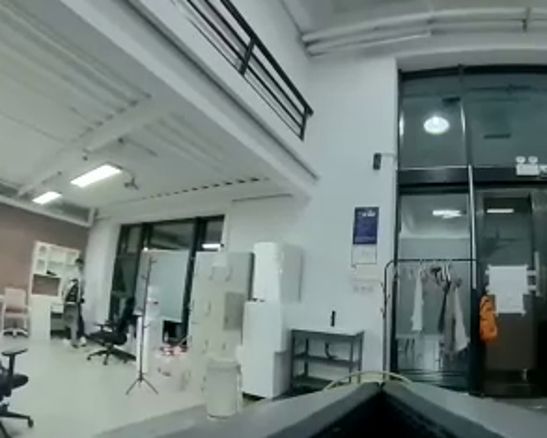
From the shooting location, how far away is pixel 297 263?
336.8cm

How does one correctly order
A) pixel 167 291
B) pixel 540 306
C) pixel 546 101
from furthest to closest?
pixel 167 291, pixel 546 101, pixel 540 306

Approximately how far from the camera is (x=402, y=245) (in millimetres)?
3104

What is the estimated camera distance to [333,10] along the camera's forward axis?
427.9 centimetres

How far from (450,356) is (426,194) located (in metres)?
2.01

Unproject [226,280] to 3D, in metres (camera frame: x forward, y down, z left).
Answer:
(3.439, 0.717, 0.567)

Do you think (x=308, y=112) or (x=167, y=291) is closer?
(x=308, y=112)

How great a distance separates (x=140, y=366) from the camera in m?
3.74

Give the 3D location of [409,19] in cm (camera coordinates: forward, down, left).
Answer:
(314.9, -280.9, -161.3)

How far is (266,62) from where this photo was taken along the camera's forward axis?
3301 millimetres

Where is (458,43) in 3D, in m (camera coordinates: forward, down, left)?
(3.123, -2.641, -2.391)

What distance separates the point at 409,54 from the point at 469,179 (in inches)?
83.73

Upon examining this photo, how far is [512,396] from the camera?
74.73 inches

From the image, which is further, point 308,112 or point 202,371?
point 308,112

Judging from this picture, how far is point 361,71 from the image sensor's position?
12.609ft

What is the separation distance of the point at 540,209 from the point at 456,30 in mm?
2807

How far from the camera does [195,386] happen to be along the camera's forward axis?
133.28 inches

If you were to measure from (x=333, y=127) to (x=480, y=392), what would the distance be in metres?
3.82

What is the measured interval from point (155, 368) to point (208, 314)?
4.546ft

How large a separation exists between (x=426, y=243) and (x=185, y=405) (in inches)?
134.34

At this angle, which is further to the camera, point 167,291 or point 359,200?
point 167,291

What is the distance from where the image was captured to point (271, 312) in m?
2.94

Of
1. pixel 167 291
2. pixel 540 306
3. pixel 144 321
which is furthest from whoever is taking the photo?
pixel 167 291
